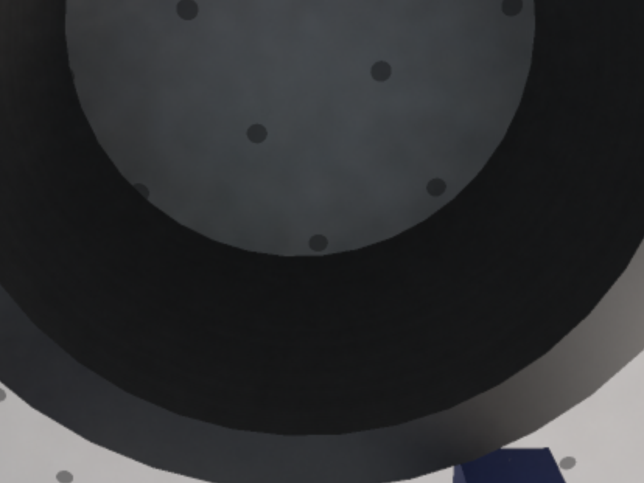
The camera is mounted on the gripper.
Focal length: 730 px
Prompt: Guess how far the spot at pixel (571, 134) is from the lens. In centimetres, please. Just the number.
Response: 10.2

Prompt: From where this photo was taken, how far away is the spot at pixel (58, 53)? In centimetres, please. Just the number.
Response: 11.0

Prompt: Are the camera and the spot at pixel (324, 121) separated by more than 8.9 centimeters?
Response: yep

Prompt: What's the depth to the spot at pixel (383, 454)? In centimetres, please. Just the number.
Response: 9.1

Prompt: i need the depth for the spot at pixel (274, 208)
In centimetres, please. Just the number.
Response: 12.8

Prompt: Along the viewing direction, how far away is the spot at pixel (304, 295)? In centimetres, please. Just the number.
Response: 12.0

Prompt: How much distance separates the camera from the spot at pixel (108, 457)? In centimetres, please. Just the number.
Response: 15.0

